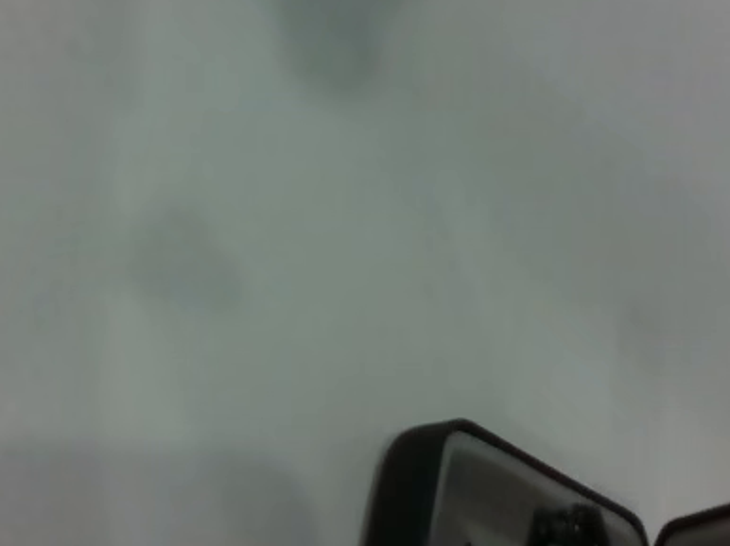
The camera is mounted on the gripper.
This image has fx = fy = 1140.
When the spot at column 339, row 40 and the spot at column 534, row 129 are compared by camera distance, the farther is the spot at column 534, row 129.
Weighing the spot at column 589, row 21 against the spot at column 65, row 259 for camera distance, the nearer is the spot at column 65, row 259.
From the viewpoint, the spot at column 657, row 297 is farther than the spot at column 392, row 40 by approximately 5.4 centimeters.
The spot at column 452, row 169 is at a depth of 21.9 centimeters.
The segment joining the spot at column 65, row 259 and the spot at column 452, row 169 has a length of 8.9 centimeters.
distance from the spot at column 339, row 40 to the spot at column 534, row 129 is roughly 5.7 centimeters
